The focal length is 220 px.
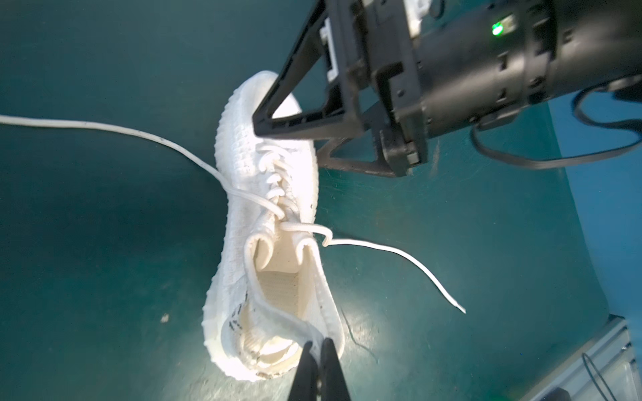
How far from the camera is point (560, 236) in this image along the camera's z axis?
1.205ft

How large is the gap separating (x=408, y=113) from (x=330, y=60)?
44 millimetres

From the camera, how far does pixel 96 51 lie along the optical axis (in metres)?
0.190

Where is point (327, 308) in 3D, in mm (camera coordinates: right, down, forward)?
(6, 45, 117)

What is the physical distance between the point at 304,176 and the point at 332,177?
56mm

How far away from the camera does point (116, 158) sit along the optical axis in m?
0.189

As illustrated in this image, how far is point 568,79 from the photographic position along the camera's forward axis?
9.9 centimetres

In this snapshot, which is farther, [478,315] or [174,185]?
[478,315]

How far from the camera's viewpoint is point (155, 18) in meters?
0.206

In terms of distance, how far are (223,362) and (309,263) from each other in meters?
0.082

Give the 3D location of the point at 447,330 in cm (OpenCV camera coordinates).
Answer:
(16.4, 13.4, 28.2)

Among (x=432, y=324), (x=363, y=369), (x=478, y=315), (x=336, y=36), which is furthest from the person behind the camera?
(x=478, y=315)

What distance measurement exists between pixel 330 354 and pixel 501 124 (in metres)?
0.134

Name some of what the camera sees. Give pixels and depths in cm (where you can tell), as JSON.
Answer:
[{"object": "shoe", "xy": [239, 194], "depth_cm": 18.3}, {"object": "pale woven insole", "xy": [281, 288]}]

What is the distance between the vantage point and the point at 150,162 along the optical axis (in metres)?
0.196

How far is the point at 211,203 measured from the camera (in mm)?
207

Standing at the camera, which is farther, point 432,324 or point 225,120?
point 432,324

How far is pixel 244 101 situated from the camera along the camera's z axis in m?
0.194
